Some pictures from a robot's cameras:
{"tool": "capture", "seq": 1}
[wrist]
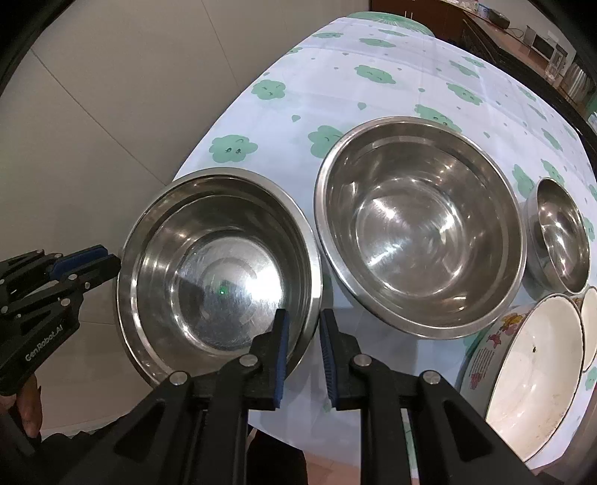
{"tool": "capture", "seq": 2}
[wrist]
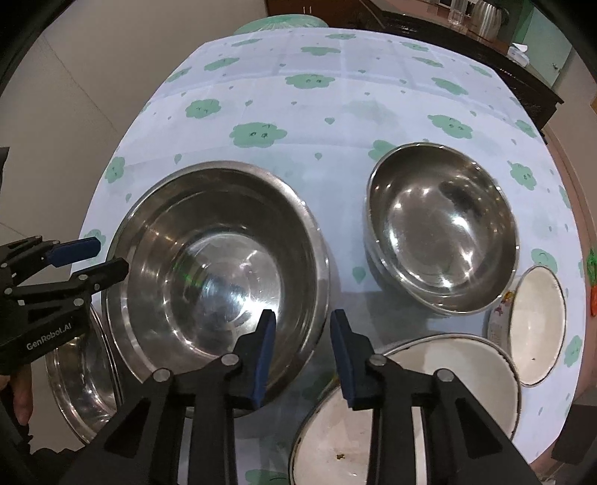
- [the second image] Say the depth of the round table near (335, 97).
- Maybe 23.7 cm.
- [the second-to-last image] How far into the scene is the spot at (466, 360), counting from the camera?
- Its depth is about 15.2 cm.
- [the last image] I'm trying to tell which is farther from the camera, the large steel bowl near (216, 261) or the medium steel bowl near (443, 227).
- The large steel bowl is the more distant one.
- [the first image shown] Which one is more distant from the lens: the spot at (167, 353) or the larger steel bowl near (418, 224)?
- The larger steel bowl near (418, 224), by depth.
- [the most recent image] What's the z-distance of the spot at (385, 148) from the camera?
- That's 20.9 cm.
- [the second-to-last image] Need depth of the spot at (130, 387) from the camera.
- It's roughly 48.9 cm from the lens.
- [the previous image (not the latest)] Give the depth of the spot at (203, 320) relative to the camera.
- Around 17.9 cm.
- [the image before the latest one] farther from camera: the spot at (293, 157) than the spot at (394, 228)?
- Yes
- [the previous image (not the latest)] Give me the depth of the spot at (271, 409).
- 6.4 cm, roughly.
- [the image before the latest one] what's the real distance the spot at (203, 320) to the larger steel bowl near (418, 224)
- About 21.1 cm.
